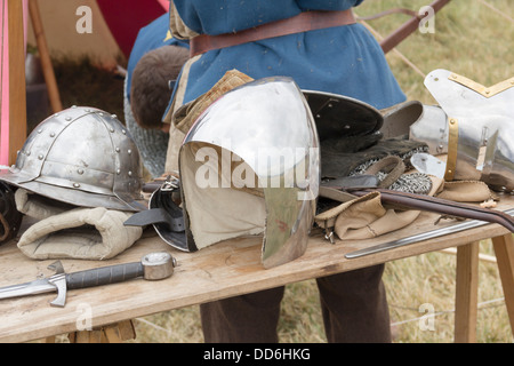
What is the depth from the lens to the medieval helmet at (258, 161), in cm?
285.8
